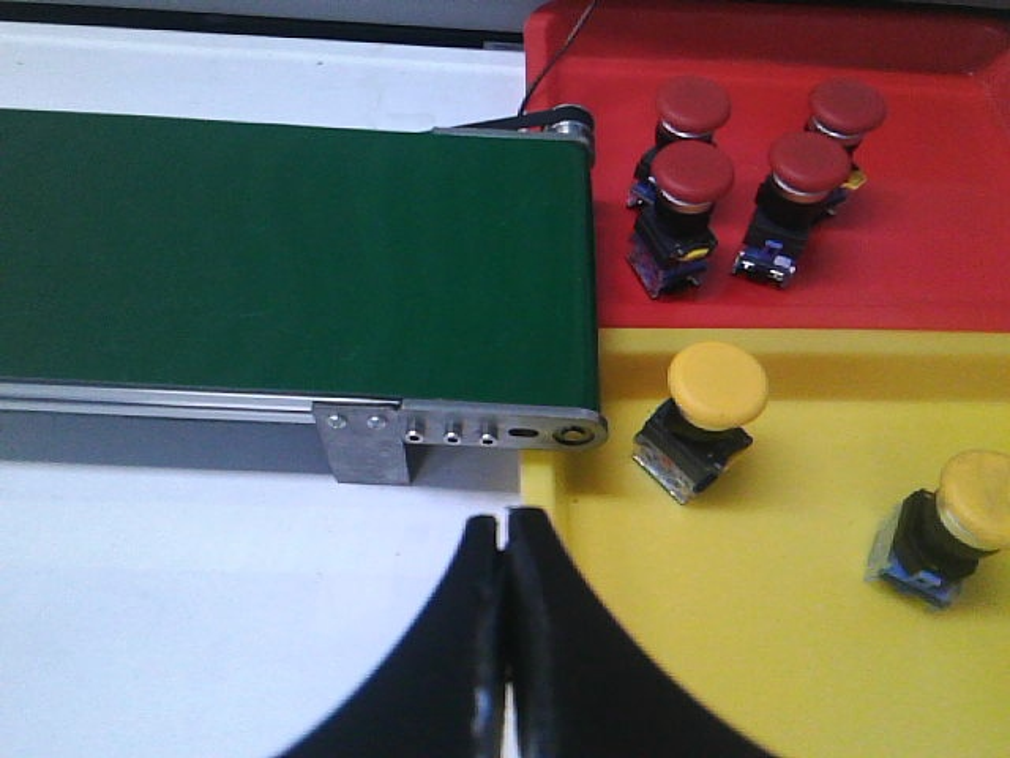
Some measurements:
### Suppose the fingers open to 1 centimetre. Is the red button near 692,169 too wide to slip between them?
yes

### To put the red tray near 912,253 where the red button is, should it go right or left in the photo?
left

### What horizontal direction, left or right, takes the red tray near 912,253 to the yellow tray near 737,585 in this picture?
left

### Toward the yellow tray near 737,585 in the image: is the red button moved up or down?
down

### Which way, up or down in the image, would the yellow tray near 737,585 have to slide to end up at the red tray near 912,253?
up

